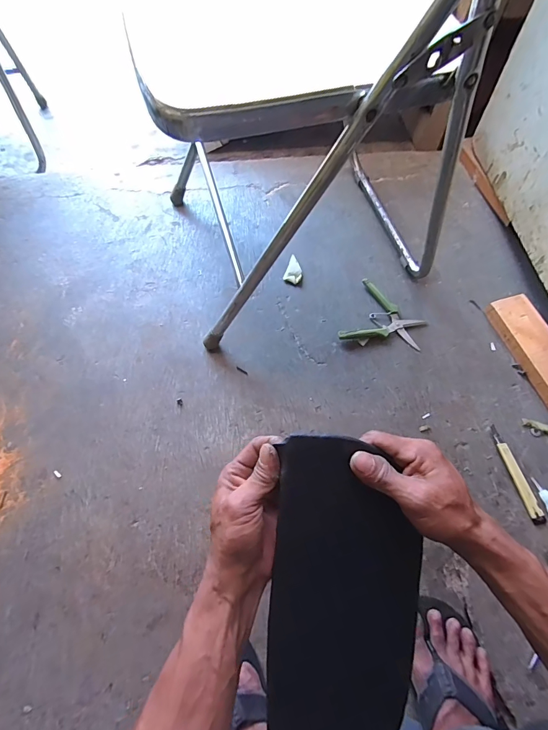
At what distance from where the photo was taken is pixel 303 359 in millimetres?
718

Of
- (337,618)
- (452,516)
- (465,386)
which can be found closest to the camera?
(452,516)

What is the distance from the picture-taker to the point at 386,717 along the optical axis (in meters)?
0.376

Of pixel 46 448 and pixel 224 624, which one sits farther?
pixel 46 448

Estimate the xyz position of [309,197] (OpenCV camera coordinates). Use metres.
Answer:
(0.044, -0.213, 0.475)

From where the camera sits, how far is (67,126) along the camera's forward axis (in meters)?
1.238

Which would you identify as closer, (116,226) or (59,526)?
(59,526)

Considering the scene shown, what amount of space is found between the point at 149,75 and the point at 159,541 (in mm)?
852

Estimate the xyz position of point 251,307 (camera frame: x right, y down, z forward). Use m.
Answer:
(-0.045, -0.119, 0.770)

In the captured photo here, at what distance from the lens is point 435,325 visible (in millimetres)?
753

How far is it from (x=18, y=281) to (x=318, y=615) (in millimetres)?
846

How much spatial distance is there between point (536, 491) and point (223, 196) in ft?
2.875

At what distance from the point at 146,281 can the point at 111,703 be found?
700 millimetres

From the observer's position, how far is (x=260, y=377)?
704mm

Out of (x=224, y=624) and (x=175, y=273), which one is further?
(x=175, y=273)

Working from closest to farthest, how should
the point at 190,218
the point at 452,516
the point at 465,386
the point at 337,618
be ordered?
the point at 452,516 < the point at 337,618 < the point at 465,386 < the point at 190,218

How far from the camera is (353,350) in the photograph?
0.724m

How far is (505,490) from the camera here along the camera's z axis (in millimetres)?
619

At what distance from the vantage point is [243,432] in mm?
658

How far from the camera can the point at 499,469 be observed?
0.632 meters

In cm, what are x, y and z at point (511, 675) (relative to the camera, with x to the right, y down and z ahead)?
(32.7, 42.8, 51.7)

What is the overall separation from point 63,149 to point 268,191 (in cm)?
74.7

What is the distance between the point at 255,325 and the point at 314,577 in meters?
0.498
